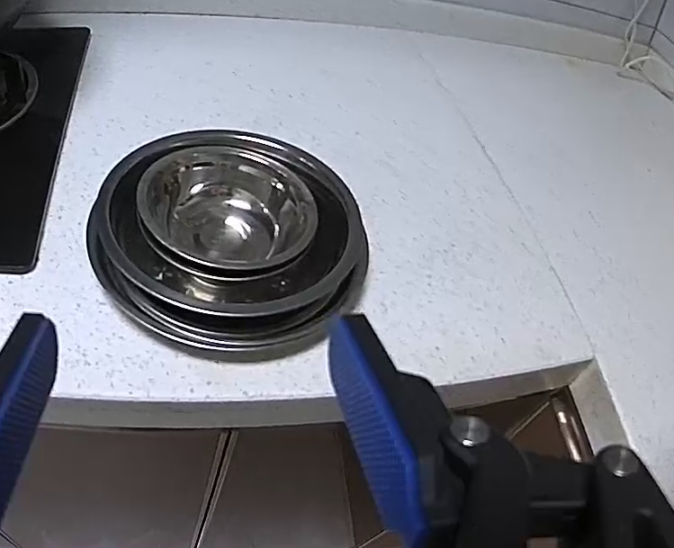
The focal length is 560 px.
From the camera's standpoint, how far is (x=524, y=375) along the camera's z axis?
39.5 centimetres

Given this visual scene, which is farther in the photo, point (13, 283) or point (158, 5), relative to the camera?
point (158, 5)

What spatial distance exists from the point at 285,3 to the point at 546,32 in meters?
0.440

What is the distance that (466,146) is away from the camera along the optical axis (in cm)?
56.4

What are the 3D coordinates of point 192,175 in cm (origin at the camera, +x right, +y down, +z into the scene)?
(-10.6, -7.2, 39.0)

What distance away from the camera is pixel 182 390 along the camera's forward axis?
0.319 m

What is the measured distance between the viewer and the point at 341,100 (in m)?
0.572

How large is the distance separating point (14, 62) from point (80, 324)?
0.344 metres

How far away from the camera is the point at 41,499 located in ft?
1.634

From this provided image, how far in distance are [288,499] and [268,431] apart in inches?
9.31

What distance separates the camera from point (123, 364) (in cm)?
31.8

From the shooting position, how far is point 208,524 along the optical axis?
629 millimetres

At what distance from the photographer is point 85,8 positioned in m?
0.601

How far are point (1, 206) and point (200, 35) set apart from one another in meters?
0.361

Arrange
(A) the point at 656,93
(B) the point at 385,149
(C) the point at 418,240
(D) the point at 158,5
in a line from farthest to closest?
1. (A) the point at 656,93
2. (D) the point at 158,5
3. (B) the point at 385,149
4. (C) the point at 418,240

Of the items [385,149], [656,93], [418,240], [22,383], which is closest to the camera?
[22,383]

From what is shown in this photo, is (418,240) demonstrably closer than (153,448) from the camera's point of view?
No

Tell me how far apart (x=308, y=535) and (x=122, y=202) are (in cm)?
64.2

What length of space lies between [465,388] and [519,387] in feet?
0.186

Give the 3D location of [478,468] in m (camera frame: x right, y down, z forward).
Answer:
(0.023, 0.030, 0.081)

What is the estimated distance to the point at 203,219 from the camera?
1.287 ft

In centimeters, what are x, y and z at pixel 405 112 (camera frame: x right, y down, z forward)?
(7.9, -17.2, 58.2)
